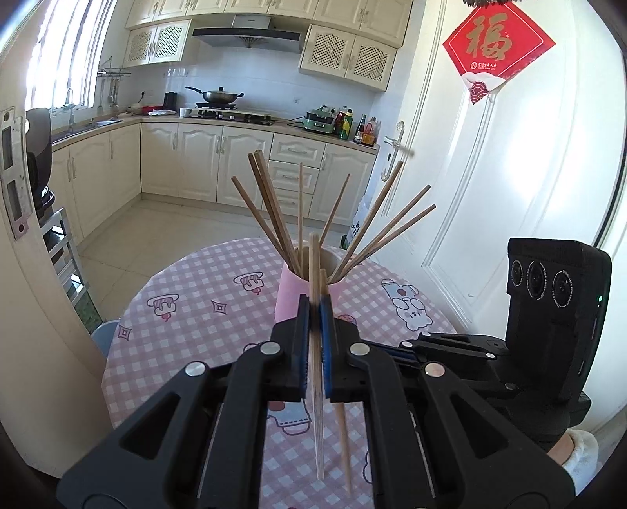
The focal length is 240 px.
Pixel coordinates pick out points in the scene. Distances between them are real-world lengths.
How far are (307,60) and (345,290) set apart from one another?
1.923 m

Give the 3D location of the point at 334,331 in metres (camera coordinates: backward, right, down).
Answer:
(-0.088, 0.007, 0.034)

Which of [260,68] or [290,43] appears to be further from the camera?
[260,68]

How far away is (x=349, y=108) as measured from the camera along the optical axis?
6.623 ft

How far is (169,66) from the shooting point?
1625 mm

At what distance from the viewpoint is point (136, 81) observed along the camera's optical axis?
159.7 centimetres

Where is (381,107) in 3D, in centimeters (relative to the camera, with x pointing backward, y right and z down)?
(-178.2, 55.7, -114.3)

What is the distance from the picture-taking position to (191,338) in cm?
27.0

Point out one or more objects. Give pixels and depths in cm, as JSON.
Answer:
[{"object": "pink checked cloth", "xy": [196, 313], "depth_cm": 30.6}, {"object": "pink cup", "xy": [290, 289], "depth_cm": 28.3}, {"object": "white door", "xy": [490, 195], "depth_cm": 44.3}]

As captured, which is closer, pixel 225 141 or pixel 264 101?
pixel 225 141

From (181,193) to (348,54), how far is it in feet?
6.069

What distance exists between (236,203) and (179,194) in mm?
547

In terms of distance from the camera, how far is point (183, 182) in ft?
5.927

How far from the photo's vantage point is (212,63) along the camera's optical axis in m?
1.693

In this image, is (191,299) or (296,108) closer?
(191,299)

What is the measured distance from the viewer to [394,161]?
841 millimetres

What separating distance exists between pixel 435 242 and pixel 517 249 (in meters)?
0.534

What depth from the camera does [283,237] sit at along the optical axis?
23.6 cm
